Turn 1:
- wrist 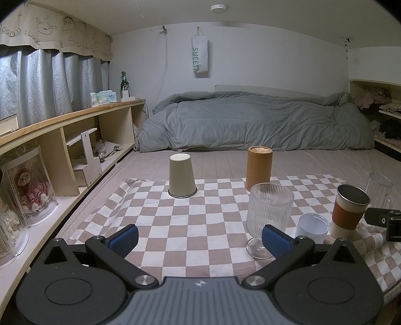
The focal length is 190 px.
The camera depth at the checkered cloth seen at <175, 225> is 40cm.
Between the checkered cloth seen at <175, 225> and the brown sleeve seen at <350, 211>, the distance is 37cm.
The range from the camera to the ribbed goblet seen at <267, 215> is 26cm.
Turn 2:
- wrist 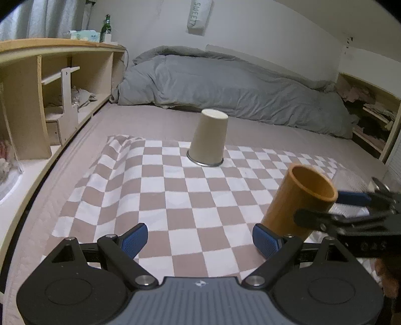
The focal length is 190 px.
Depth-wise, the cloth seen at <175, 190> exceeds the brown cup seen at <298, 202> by 13cm.
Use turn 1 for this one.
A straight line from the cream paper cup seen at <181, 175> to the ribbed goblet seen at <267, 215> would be 29cm long.
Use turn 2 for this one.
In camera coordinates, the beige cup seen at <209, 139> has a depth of 37cm.
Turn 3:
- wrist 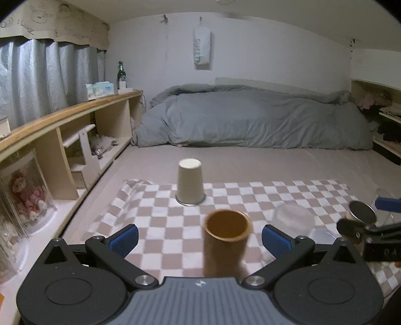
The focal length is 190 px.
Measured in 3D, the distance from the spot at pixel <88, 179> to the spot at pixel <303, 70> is 172cm.
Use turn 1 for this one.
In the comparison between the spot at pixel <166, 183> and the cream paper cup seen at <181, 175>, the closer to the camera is the cream paper cup seen at <181, 175>.
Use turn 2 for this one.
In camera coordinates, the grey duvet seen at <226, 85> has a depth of 95cm.
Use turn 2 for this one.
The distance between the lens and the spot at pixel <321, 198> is 16cm.
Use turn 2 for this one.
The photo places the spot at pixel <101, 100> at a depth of 74cm.
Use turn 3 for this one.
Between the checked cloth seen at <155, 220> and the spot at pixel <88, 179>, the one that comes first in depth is the checked cloth seen at <155, 220>.
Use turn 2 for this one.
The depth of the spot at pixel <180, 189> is 31cm.
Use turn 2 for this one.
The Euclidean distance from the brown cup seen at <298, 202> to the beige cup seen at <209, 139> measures 24cm.
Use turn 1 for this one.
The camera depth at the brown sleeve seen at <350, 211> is 27cm.
